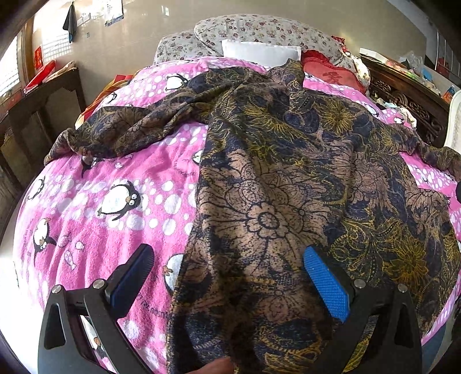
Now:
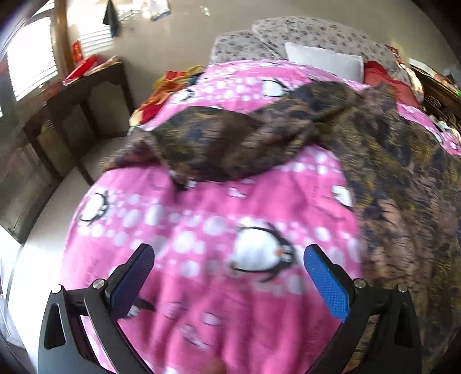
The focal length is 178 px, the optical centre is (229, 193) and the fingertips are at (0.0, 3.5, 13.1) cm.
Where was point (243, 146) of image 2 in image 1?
[128, 131]
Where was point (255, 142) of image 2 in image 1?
[136, 126]
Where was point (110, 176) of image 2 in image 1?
[48, 166]
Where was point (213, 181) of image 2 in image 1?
[107, 159]
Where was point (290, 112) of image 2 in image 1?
[173, 99]
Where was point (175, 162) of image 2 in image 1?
[78, 147]
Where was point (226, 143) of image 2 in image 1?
[117, 130]
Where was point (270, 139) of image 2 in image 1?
[148, 122]
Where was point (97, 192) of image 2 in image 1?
[39, 179]
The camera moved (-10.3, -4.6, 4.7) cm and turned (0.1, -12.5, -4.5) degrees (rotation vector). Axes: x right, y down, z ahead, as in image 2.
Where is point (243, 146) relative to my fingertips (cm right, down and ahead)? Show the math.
Match in image 1: (128, 131)
Lens distortion: too large to triangulate
Depth by eye ≈ 19.2 cm
Right of the camera = (x - centre x) × depth / focal length = (243 - 229) × 19.2 / 178 = 1.5 cm
Down from the camera = (y - centre y) × depth / focal length = (146 - 193) × 19.2 / 178 = -5.1 cm
From the fingertips = (right, down, depth) - fingertips = (1.5, -5.1, 19.2) - (0.0, 3.5, 13.1) = (1.5, -8.6, 6.1) cm
Between the fingers? no
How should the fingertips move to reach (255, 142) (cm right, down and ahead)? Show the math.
Match in image 1: (136, 126)
Lens distortion: too large to triangulate
Depth by eye ≈ 19.2 cm
Right of the camera ≈ 2.8 cm
Down from the camera ≈ -5.7 cm
From the fingertips = (right, down, depth) - fingertips = (2.8, -5.7, 19.2) - (0.0, 3.5, 13.1) = (2.8, -9.2, 6.1) cm
Between the fingers? no
